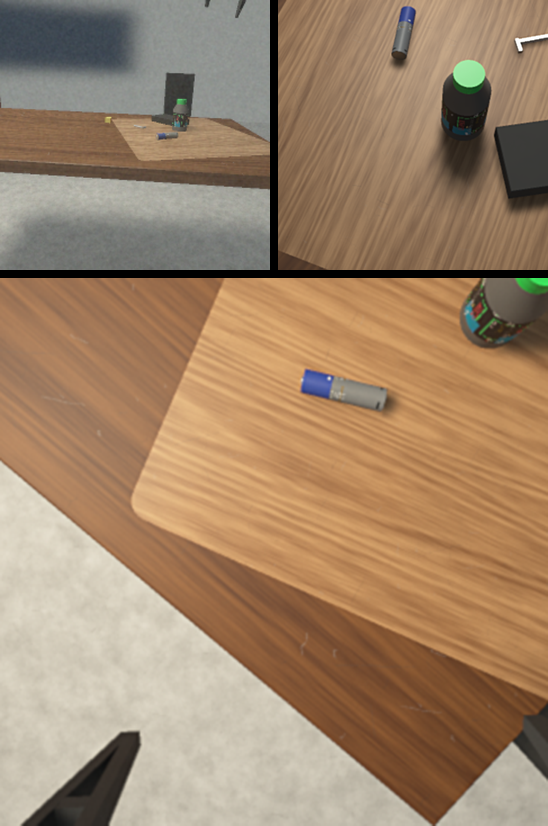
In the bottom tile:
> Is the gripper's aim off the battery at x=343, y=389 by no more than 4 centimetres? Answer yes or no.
no
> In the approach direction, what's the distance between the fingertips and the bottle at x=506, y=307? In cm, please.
25.5
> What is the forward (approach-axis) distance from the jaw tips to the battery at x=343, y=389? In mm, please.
303
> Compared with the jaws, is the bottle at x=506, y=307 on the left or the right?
right
